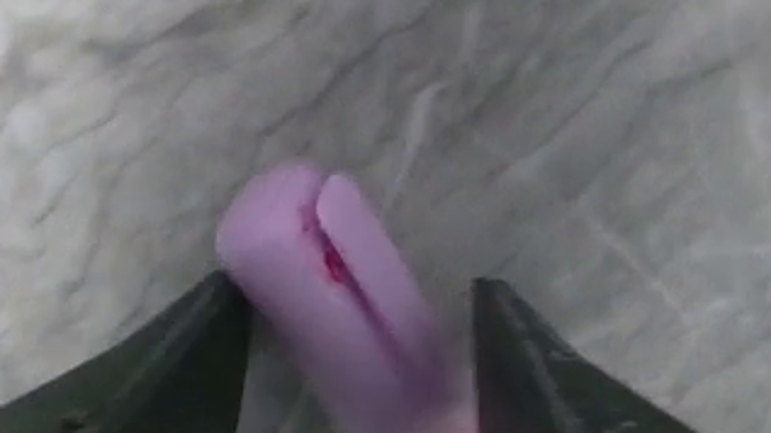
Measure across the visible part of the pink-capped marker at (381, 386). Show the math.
Real span ≈ 2.2 cm
Edges: (336, 419), (443, 343)
Span in pixels = √((443 − 336)² + (419 − 343)²) = 131 px
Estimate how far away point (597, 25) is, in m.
0.158
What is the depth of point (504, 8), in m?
0.153
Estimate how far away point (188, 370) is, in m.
0.108
